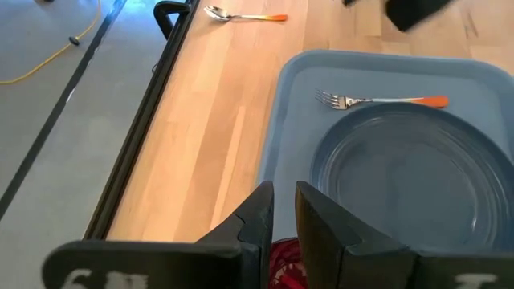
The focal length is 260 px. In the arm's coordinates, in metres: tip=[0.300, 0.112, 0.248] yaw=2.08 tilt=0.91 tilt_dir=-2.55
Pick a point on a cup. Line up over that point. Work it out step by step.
Cup: at (276, 269)
Where the gripper would land: (288, 252)
Gap right in the image ≈ -0.010 m
Gap up in the image ≈ -0.013 m
Image right, in the arm's axes = (cos(yaw), sin(yaw)) = (cos(2.08), sin(2.08)) = (-0.487, 0.873)
Image up, in the arm's axes = (-sin(yaw), cos(yaw)) = (-0.873, -0.487)
Move = gap right × image right + gap up × image up = -0.010 × (-0.487, 0.873) + (-0.013) × (-0.873, -0.487) = (0.016, -0.002) m
New position = tip + move = (0.300, 0.112) + (0.016, -0.002) = (0.316, 0.110) m
Length of the move = √(0.016² + (-0.002)²) = 0.016 m
Lined up already (within 0.02 m)? 0.016 < 0.02, so yes
